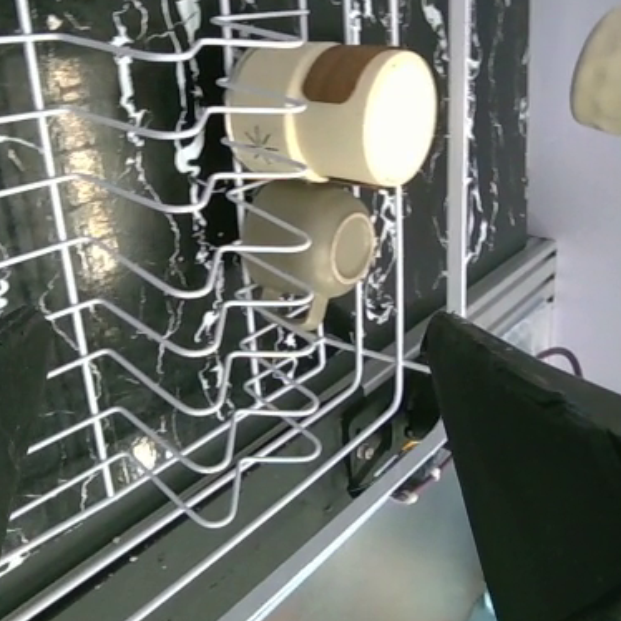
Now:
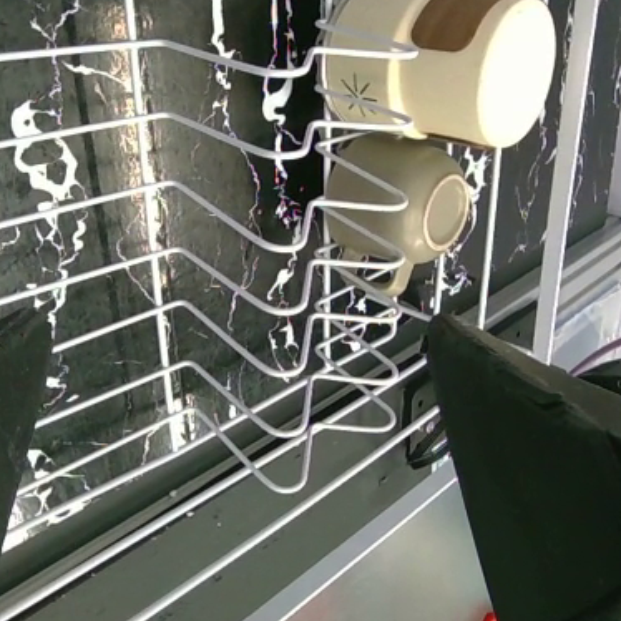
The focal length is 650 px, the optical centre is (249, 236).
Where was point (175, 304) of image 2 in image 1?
[100, 353]
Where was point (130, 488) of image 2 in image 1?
[70, 539]
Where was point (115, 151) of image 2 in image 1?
[32, 212]
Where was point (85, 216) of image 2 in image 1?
[7, 275]
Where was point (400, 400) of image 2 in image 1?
[338, 429]
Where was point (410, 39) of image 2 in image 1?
[302, 93]
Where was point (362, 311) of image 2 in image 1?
[291, 346]
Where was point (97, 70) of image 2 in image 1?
[10, 137]
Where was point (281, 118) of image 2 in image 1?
[195, 170]
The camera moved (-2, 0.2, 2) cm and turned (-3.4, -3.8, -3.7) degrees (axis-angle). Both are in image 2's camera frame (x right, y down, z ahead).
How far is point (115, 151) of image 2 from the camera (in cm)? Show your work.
Same point in image 1: (32, 212)
Lens distortion: small
Corrected for the turn = (32, 212) rotated by (3.4, 3.8, 3.7) degrees = (81, 162)
Parallax in x = 81 - 115 = -34 px
Pixels from centre = 81 - 249 = -168 px
Depth = (focal length · move right - pixels from centre · move ahead) / parallax = (650 · (-2) - (-168) · 2) / (-34) = (-1300 - (-336)) / (-34) = -964 / (-34) = 28.4 cm
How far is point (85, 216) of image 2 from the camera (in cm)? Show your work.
Same point in image 1: (7, 275)
Lens distortion: small
Corrected for the turn = (7, 275) rotated by (3.4, 3.8, 3.7) degrees = (54, 222)
Parallax in x = 54 - 85 = -31 px
Pixels from centre = 54 - 249 = -195 px
Depth = (focal length · move right - pixels from centre · move ahead) / parallax = (650 · (-2) - (-195) · 2) / (-31) = (-1300 - (-390)) / (-31) = -910 / (-31) = 29.4 cm
